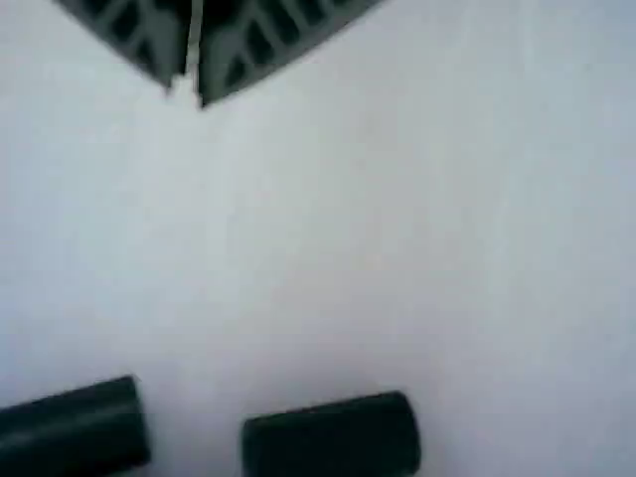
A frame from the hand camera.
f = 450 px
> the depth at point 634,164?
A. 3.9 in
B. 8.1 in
B
